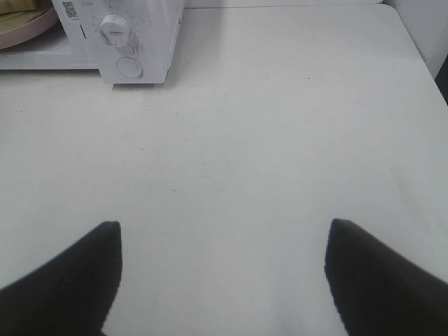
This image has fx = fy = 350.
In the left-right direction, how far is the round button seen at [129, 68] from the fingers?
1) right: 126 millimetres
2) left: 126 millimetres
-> 2)
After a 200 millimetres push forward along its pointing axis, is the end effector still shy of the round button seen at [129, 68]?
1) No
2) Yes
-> 2)
